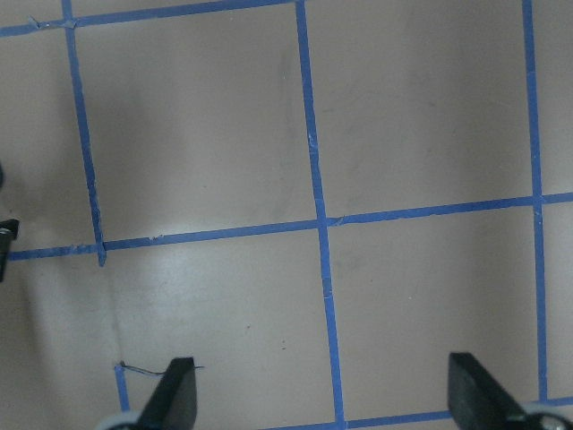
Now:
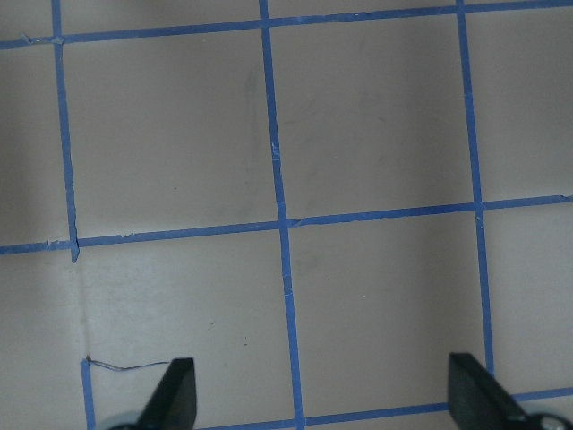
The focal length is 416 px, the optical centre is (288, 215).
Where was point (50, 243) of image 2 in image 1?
[75, 247]
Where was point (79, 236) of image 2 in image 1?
[105, 240]
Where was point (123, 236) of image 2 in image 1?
[151, 238]
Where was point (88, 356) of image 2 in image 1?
[121, 362]
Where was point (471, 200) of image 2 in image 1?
[529, 193]
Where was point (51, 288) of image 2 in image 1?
[79, 294]
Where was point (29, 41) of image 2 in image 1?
[37, 26]
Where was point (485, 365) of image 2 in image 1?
[537, 367]
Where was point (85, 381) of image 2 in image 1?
[120, 386]
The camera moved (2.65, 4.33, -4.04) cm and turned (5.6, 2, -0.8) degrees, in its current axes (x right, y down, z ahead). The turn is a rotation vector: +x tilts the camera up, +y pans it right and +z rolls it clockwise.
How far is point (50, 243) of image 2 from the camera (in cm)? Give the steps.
Match in image 1: (75, 247)
Lens distortion: small
Corrected for the turn = (75, 247) rotated by (-5.6, -2, 0.8) degrees = (53, 286)
Shift in y = 286 − 243 = 43 px
Pixels from centre = 286 − 215 = 71 px
Depth = (focal length × move down − pixels from centre × move ahead) / shift = (416 × 4.33 − 71 × (-4.04)) / 43 = (1801.28 − (-286.84)) / 43 = 2088.12 / 43 = 48.6 cm
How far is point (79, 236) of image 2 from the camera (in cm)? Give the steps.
Match in image 1: (105, 240)
Lens distortion: small
Corrected for the turn = (105, 240) rotated by (-5.6, -2, 0.8) degrees = (85, 279)
Shift in y = 279 − 236 = 43 px
Pixels from centre = 279 − 215 = 64 px
Depth = (focal length × move down − pixels from centre × move ahead) / shift = (416 × 4.33 − 64 × (-4.04)) / 43 = (1801.28 − (-258.56)) / 43 = 2059.84 / 43 = 47.9 cm
